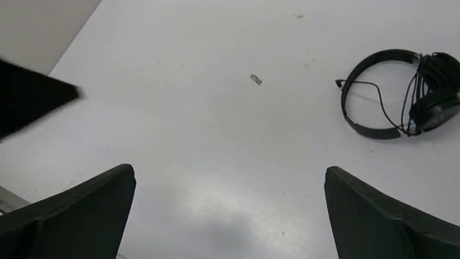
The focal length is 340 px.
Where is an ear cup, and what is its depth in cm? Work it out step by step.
Pixel: (440, 106)
Endpoints: (415, 122), (456, 94)
Size in the image = sqrt((456 - 415)^2 + (122 - 94)^2) = 50 px
Actual size: about 6.4 cm
Depth = focal length * actual size / size in the image = 340 * 6.4 / 50 = 43.5 cm
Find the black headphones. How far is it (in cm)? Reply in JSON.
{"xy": [440, 77], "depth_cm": 48.4}
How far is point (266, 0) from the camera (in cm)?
73.1
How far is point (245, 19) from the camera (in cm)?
72.3
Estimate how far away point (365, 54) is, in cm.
59.7
